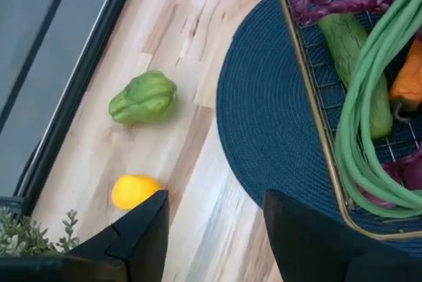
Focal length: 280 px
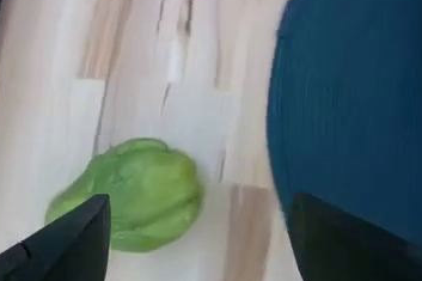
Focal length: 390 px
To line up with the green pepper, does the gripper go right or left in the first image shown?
Left

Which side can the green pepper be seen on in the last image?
Left

